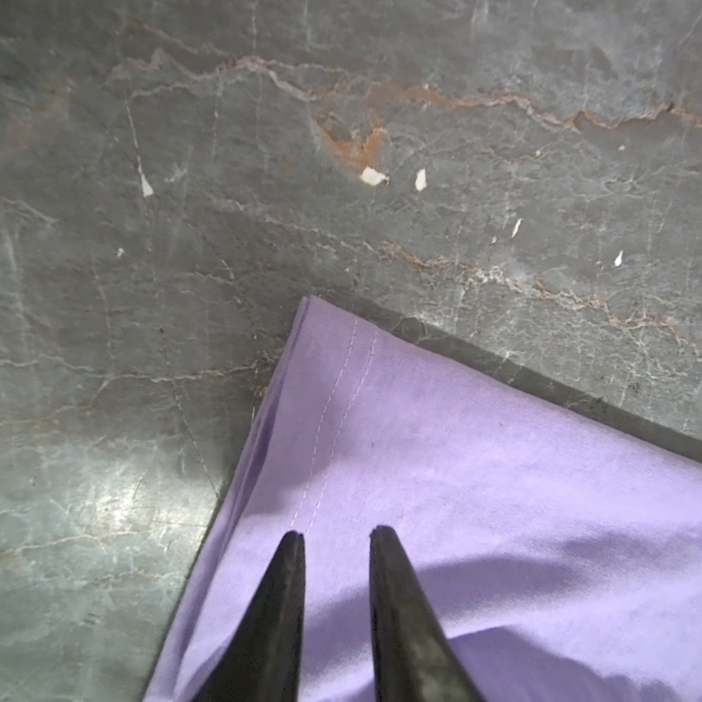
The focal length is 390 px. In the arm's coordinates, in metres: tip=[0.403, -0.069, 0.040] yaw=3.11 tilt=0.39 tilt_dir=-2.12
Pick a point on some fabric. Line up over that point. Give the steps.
Fabric: at (618, 576)
Where the gripper would land: (318, 507)
Error right in the picture ≈ 0.106 m
Error up in the picture ≈ -0.036 m
Picture right, in the arm's axes = (cos(yaw), sin(yaw)) = (cos(3.11), sin(3.11)) = (-1.000, 0.032)
Picture up, in the arm's axes = (-sin(yaw), cos(yaw)) = (-0.032, -1.000)
Move = error right * picture right + error up * picture up = 0.106 * (-1.000, 0.032) + (-0.036) * (-0.032, -1.000) = (-0.105, 0.039) m
Target = tip + move = (0.403, -0.069) + (-0.105, 0.039) = (0.298, -0.030) m
Length of the move = sqrt((-0.105)^2 + 0.039^2) = 0.112 m
Lined up before the move (within 0.02 m)? 0.112 >= 0.02, so no
